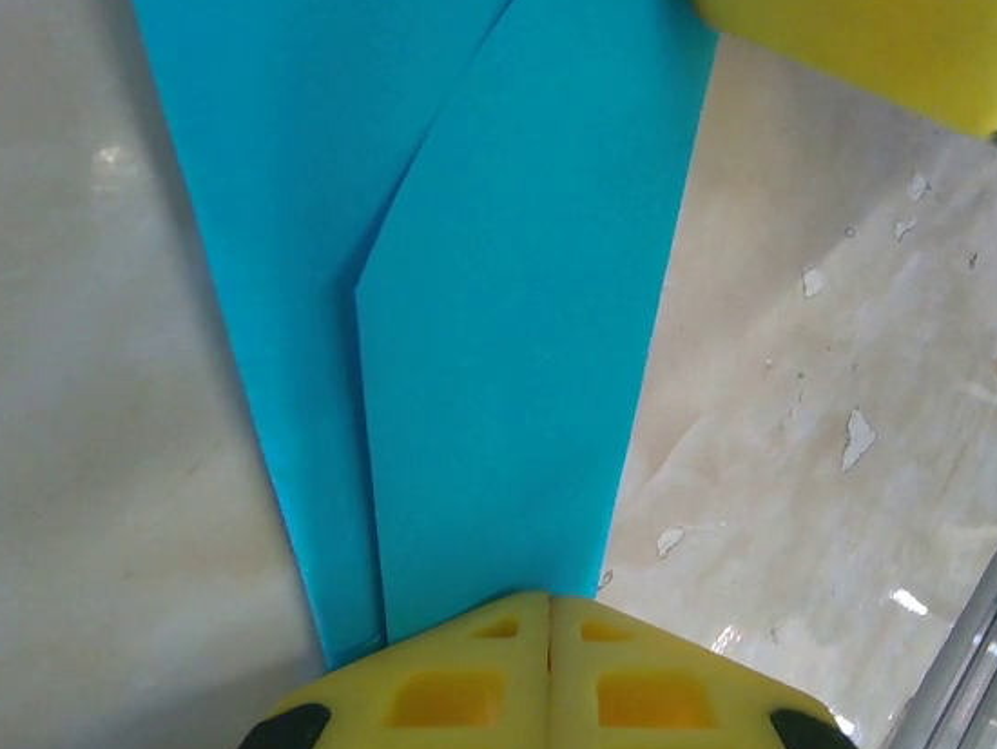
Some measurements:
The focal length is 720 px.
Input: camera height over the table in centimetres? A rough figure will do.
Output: 7 cm
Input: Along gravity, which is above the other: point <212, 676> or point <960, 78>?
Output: Point <960, 78>
